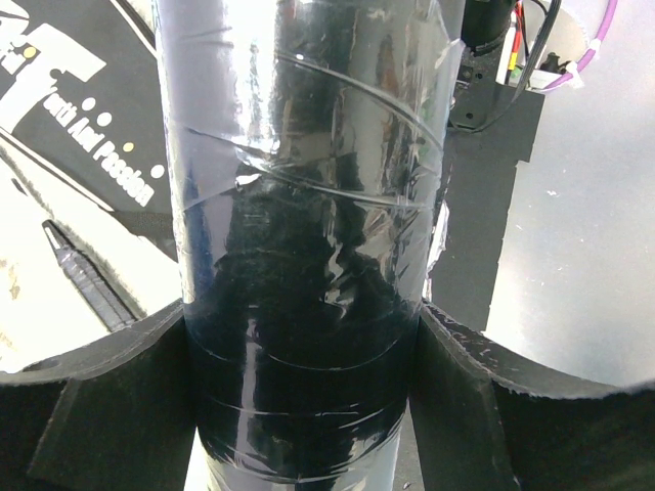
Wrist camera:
1. Checking: how far is the spot at (132, 35) from my camera right now? Give it in millimeters. No need to be exact.
361 mm.
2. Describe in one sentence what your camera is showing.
A shiny, dark wrapped cylinder stands between two black gripper fingers, with a black marker-like object, a dark printed item and some colored wires around it.
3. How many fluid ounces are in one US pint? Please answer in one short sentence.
One US pint is 16 US fluid ounces.
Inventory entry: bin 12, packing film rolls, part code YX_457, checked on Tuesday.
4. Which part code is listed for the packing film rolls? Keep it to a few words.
Part code YX_457
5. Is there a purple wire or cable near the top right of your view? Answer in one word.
Yes
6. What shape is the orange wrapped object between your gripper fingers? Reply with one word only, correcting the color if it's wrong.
Black
7. Checking: how far is the long dark tube located at (308, 154) from my camera right now? Give it in millimeters. No need to be exact.
78 mm.
